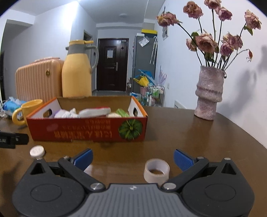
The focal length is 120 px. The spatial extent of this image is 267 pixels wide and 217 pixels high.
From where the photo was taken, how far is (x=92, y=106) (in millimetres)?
489

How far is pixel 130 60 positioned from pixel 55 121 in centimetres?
449.0

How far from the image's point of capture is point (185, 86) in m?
1.22

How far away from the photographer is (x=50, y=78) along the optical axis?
43.4 cm

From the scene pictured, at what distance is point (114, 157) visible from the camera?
0.857ft

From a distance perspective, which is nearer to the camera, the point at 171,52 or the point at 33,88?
the point at 33,88

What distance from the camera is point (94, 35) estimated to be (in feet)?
11.87

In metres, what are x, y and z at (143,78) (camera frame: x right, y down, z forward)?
(0.208, -0.894, 2.575)

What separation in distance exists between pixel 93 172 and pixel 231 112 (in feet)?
2.38

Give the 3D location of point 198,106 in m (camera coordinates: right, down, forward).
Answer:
(0.308, -0.067, 0.534)

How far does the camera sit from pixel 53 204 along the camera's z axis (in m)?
0.04

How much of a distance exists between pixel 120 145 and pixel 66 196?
0.26 meters

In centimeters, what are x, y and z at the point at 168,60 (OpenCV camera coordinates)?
(56.6, -95.9, 178.0)

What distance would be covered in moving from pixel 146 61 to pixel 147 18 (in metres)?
1.57

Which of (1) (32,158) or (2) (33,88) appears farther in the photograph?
(2) (33,88)

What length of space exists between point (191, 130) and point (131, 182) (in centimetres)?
30.3

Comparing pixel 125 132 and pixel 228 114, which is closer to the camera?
pixel 125 132

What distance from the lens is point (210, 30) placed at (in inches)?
25.24

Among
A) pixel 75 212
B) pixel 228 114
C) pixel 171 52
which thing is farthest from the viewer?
pixel 171 52

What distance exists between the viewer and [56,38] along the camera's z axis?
78.65 inches

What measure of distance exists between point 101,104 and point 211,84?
1.555 ft

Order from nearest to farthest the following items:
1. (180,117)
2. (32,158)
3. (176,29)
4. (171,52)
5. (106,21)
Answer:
(32,158)
(180,117)
(176,29)
(171,52)
(106,21)

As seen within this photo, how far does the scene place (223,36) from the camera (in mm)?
295
